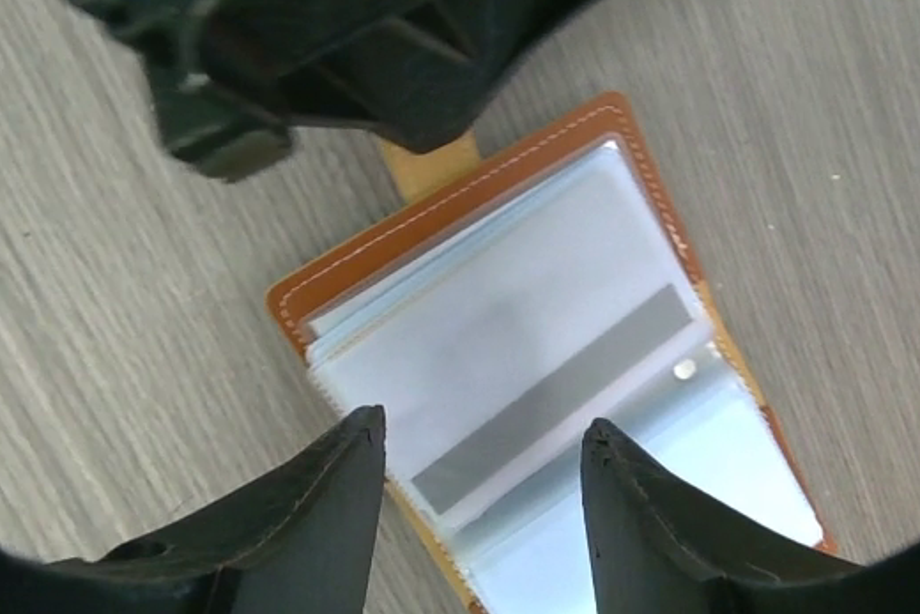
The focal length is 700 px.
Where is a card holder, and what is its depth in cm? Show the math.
Location: (531, 301)
Edges: (412, 521), (724, 333)
Size in pixels = sqrt((724 - 412)^2 + (521 - 333)^2) = 364 px
Actual size: about 10.1 cm
Depth = focal length * actual size / size in pixels = 700 * 10.1 / 364 = 19.4 cm
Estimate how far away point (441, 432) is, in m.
0.179
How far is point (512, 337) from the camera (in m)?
0.178
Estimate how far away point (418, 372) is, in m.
0.175
